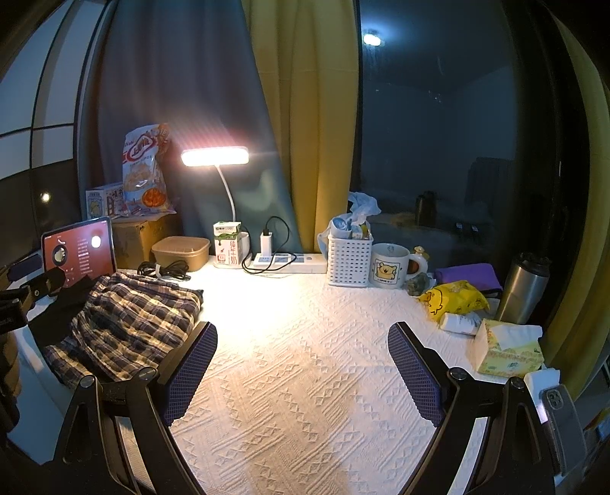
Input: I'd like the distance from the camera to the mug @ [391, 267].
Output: 500 millimetres
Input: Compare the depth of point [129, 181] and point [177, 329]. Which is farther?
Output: Point [129, 181]
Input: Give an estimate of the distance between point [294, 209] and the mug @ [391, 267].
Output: 277 millimetres
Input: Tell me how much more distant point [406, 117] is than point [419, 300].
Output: 87 millimetres
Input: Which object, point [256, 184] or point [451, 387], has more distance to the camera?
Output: Point [256, 184]
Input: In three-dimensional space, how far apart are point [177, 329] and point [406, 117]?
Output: 778 millimetres
